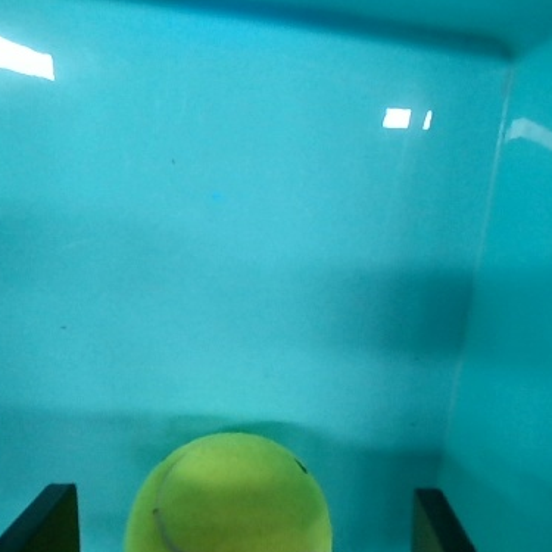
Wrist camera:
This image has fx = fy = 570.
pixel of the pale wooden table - pale wooden table not found
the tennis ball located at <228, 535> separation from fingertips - 1 cm
